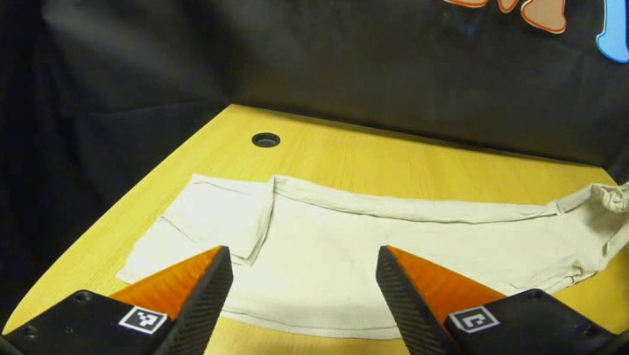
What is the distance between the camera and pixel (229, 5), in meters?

Roughly 0.418 meters from the viewpoint.

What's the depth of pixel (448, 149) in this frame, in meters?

It's about 0.551 meters away.

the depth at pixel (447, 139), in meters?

0.559 meters, roughly.

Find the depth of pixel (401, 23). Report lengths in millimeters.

392 millimeters, roughly.

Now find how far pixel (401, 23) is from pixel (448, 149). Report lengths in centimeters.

That's roughly 30.8 centimeters.

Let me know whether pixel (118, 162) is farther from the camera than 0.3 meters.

yep

